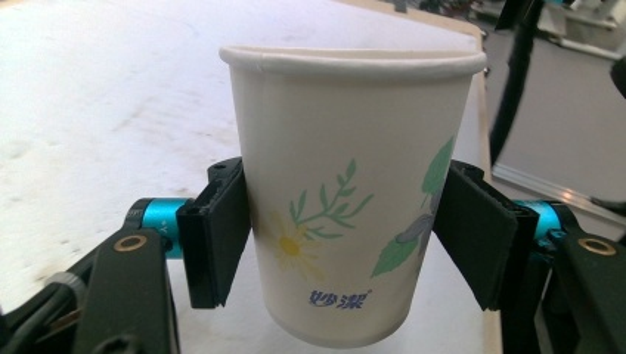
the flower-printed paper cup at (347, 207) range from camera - 72 mm
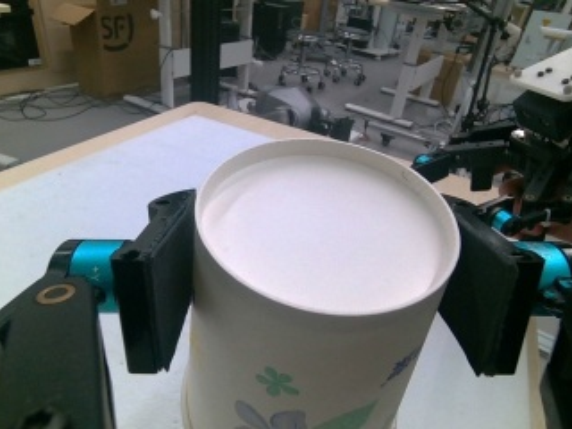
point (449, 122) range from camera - 2827 mm
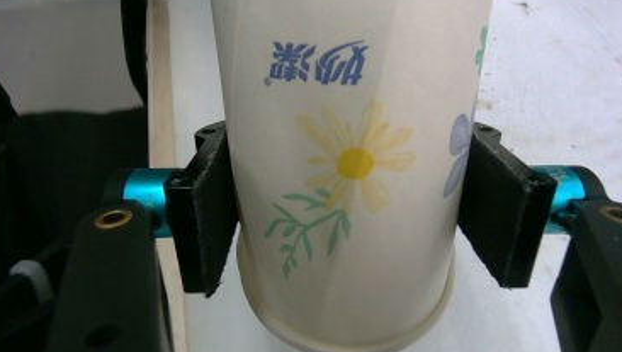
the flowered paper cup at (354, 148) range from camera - 73 mm
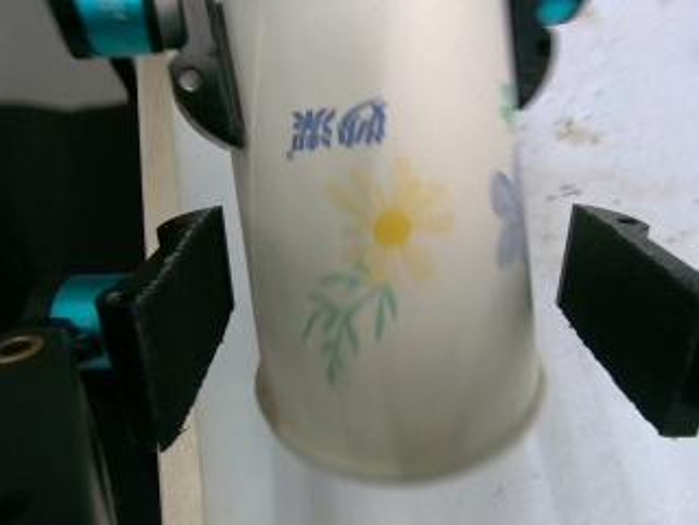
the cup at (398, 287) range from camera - 71 mm
